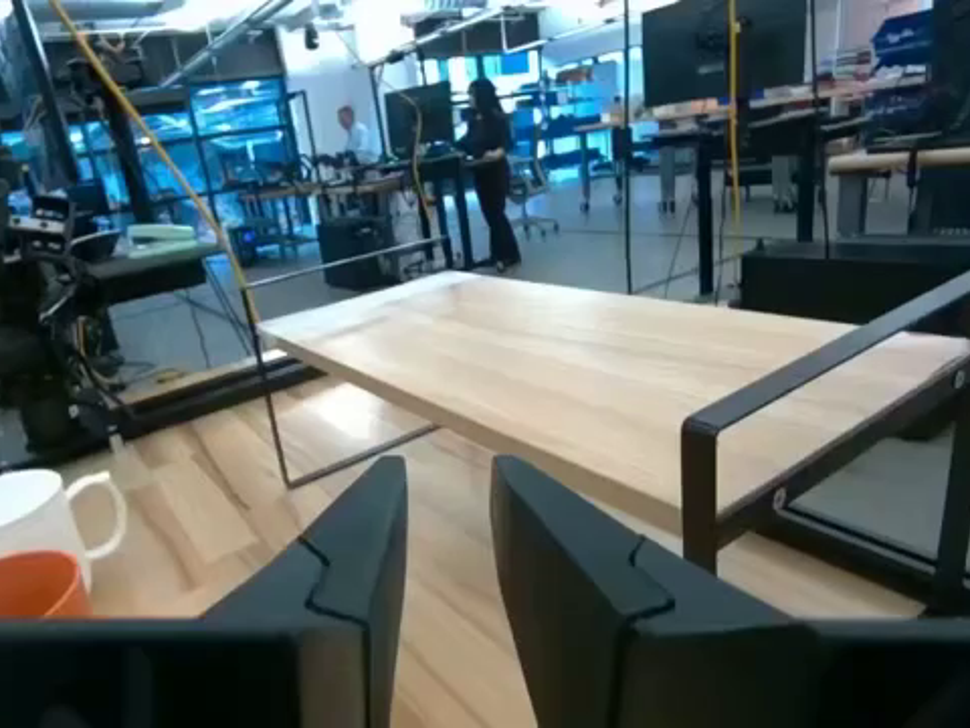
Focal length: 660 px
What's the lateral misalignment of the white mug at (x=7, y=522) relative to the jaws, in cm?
Left by 25 centimeters
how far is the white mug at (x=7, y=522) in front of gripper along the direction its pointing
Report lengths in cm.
Roughly 24 centimeters
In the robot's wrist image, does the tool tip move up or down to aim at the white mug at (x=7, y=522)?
Down
